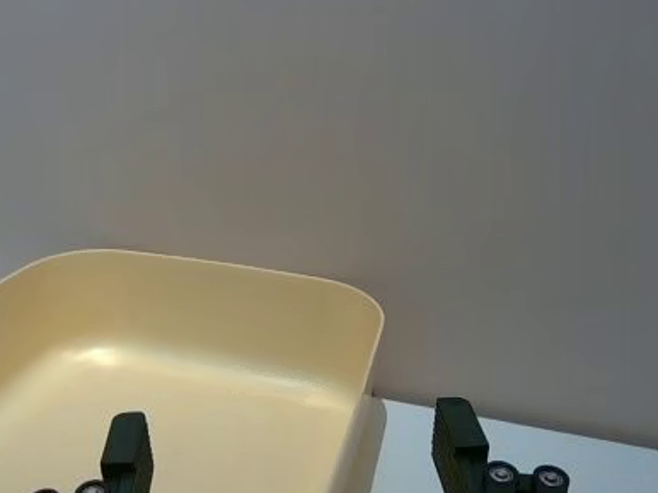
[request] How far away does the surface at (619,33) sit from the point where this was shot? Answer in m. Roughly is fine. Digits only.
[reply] 0.35
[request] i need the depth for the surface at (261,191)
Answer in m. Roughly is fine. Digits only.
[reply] 0.43
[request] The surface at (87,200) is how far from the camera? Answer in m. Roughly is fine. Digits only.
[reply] 0.47
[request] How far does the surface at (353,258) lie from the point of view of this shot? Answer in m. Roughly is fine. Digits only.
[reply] 0.43
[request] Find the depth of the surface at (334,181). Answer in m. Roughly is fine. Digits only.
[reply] 0.42
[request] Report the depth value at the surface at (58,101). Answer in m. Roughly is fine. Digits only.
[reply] 0.44
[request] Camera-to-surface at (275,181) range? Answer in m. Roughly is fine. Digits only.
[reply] 0.43
